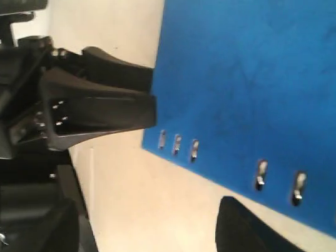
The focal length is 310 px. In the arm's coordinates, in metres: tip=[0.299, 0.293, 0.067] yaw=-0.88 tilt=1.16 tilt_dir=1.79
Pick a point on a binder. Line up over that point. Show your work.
Binder: at (247, 82)
Going straight down, the gripper lands at: (286, 208)
Error right in the picture ≈ -0.002 m
Error up in the picture ≈ 0.062 m
Picture right, in the arm's axes = (cos(yaw), sin(yaw)) = (cos(-0.88), sin(-0.88)) = (0.637, -0.771)
Picture up, in the arm's axes = (-sin(yaw), cos(yaw)) = (0.771, 0.637)
Move = error right × picture right + error up × picture up = -0.002 × (0.637, -0.771) + 0.062 × (0.771, 0.637) = (0.047, 0.041) m
New position = tip + move = (0.299, 0.293) + (0.047, 0.041) = (0.346, 0.334) m
Distance to move = √(0.047² + 0.041²) = 0.062 m
Already lined up (within 0.02 m)? 0.062 ≥ 0.02, so no
